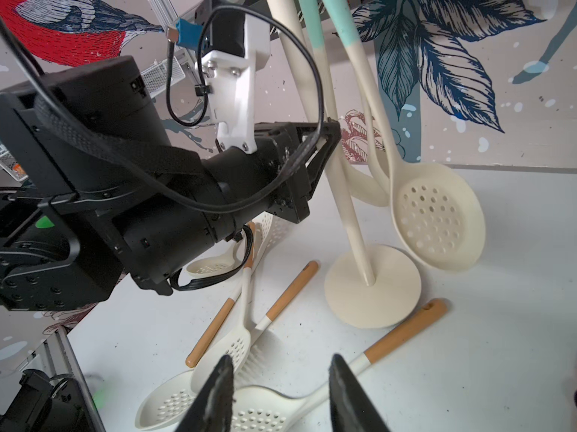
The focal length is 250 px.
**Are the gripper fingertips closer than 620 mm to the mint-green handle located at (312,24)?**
Yes.

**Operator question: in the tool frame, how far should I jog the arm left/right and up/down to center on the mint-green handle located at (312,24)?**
Right 28 mm; up 134 mm.

